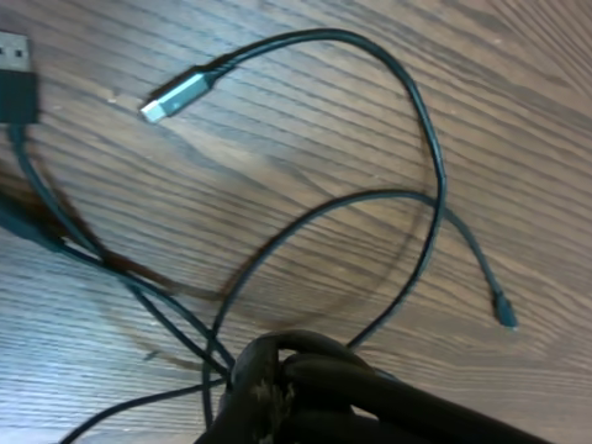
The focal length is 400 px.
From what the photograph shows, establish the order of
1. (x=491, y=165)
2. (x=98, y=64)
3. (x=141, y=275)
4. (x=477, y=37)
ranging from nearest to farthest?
(x=98, y=64), (x=141, y=275), (x=477, y=37), (x=491, y=165)

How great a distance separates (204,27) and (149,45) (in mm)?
23

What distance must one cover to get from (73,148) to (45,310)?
7.3 centimetres

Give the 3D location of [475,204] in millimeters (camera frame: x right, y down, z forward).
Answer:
(117, -12, 260)

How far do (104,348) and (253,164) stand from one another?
114 mm

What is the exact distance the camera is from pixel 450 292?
0.917 ft

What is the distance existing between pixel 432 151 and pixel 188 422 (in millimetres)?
208

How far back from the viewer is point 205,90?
0.168 meters

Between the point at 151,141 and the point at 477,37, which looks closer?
the point at 151,141

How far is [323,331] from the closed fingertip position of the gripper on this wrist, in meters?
0.153

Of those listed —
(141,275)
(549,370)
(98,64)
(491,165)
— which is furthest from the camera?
(549,370)

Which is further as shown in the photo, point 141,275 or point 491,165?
point 491,165

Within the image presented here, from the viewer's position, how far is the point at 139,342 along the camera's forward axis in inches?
7.77

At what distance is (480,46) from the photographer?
221 mm

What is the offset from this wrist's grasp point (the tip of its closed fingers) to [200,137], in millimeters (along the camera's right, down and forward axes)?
(-41, -71, 82)

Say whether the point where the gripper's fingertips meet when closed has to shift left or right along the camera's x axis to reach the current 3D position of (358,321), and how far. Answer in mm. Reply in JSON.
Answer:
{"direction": "right", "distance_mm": 40}

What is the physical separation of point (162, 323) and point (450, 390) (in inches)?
9.42

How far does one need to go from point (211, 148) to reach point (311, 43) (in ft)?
0.218

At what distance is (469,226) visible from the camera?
26.5 cm

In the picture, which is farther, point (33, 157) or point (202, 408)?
point (202, 408)

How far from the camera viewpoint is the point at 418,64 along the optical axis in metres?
0.210

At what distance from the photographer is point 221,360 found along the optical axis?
22.0 centimetres

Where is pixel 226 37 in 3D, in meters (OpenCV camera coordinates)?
(-0.029, -0.078, 0.168)

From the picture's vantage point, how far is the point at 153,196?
17.7cm

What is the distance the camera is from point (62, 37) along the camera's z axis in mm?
146

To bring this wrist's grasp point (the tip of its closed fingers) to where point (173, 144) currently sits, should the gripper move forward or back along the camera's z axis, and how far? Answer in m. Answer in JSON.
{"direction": "forward", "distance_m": 0.078}

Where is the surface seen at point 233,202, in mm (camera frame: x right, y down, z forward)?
(-30, -9, 193)
